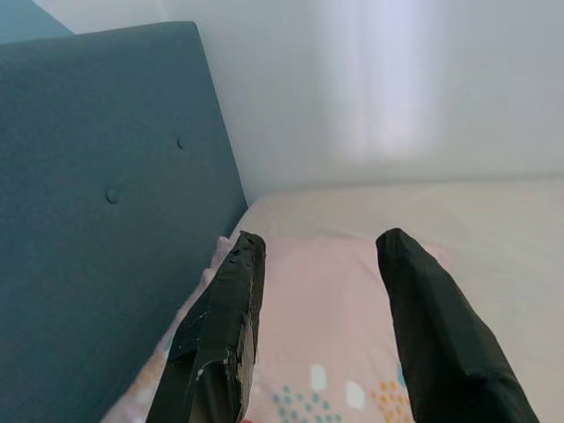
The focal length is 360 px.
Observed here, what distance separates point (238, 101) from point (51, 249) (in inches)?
22.52

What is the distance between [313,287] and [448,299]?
0.399m

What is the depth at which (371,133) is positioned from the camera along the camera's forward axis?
858mm

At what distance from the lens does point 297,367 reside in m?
0.369

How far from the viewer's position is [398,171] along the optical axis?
88.8cm

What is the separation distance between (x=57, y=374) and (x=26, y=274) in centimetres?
12.5

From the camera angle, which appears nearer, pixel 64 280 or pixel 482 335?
pixel 482 335

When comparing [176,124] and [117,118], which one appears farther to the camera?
[176,124]

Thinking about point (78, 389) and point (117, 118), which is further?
point (117, 118)

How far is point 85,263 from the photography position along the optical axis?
0.465m

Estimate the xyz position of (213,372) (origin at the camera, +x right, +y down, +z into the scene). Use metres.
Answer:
(-0.012, 0.028, 0.062)

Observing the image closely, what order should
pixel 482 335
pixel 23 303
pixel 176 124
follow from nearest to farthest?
1. pixel 482 335
2. pixel 23 303
3. pixel 176 124

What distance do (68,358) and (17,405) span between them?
6.6 cm

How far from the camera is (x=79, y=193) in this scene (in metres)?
0.467

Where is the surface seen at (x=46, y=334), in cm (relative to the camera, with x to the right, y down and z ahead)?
(-27.1, 13.8, 40.7)

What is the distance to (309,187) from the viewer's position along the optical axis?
3.121 ft

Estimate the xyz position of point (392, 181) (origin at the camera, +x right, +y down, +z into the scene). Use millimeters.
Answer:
(268, -78, 902)

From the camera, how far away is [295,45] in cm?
79.7

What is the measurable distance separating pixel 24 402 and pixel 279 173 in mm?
693

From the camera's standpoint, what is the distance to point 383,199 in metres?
0.843

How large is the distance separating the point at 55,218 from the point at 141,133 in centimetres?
21.5

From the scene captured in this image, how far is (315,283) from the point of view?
0.471m

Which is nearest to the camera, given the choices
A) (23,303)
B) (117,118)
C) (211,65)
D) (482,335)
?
(482,335)
